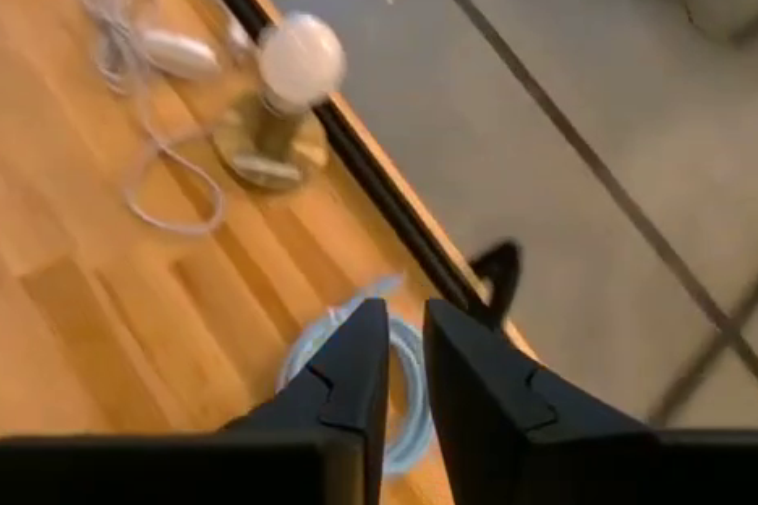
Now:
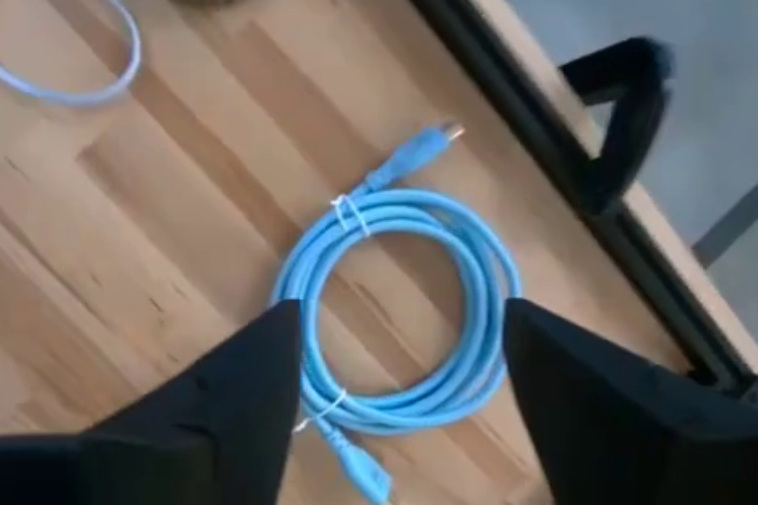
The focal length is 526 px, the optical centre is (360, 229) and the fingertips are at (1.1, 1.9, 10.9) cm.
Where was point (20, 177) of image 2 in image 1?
[130, 270]
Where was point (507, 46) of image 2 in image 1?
[432, 234]
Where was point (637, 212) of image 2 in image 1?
[511, 338]
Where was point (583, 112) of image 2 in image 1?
[477, 279]
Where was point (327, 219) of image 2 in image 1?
[322, 322]
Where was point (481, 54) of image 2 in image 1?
[418, 237]
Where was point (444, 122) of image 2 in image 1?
[395, 275]
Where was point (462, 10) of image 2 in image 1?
[406, 212]
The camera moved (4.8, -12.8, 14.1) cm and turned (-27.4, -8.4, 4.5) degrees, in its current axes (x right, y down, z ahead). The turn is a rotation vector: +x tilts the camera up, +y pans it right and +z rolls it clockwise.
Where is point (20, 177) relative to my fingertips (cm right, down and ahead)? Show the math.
In image 1: (130, 270)
Lens distortion: small
Corrected for the turn = (130, 270) rotated by (27.4, 8.4, -4.5) degrees = (199, 27)
Parallax in x = 199 - 20 = 179 px
Pixels from centre = 199 - 360 = -161 px
Depth = (focal length * move right - pixels from centre * move ahead) / parallax = (526 * 4.8 - (-161) * 14.1) / 179 = (2524.8 - (-2270.1)) / 179 = 4794.9 / 179 = 26.8 cm
Right of the camera: about -17.6 cm
Down from the camera: about -2.7 cm
From the fingertips = (right, down, depth) - fingertips = (-17.6, -2.7, 26.8) - (1.1, 1.9, 10.9) = (-18.7, -4.6, 15.9) cm
Between the fingers? no
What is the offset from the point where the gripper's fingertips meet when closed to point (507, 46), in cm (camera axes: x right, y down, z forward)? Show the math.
In image 1: (432, 234)
Lens distortion: small
Corrected for the turn = (432, 234) rotated by (27.4, 8.4, -4.5) degrees = (518, -53)
Parallax in y = -53 - 46 = -99 px
Pixels from centre = -53 - 229 = -282 px
Depth = (focal length * move down - pixels from centre * move ahead) / parallax = (526 * (-12.8) - (-282) * 14.1) / (-99) = (-6732.8 - (-3976.2)) / (-99) = -2756.6 / (-99) = 27.8 cm
Right of the camera = (x - centre x) * depth / focal length = (507 - 360) * 27.8 / 526 = 7.8 cm
Down from the camera = (y - centre y) * depth / focal length = (46 - 229) * 27.8 / 526 = -9.7 cm
From the fingertips = (right, down, depth) - fingertips = (7.8, -9.7, 27.8) - (1.1, 1.9, 10.9) = (6.7, -11.6, 16.9) cm
Between the fingers? no
